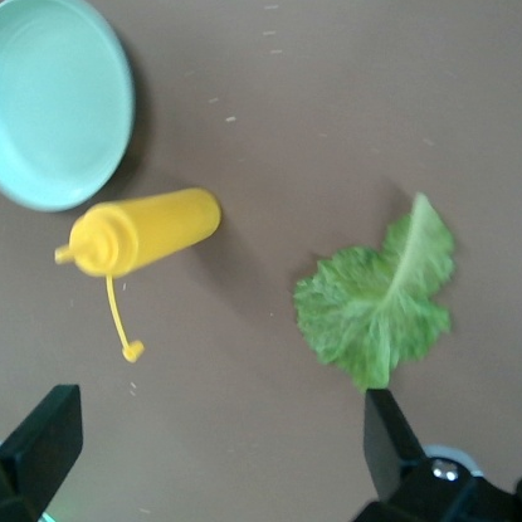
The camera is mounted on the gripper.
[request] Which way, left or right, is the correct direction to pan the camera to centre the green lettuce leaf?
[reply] Right
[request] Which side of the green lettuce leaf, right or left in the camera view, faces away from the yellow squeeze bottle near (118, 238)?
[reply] Right
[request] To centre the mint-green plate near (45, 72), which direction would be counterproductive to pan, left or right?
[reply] Right
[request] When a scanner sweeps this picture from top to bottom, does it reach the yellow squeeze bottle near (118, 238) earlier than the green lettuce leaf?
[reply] Yes
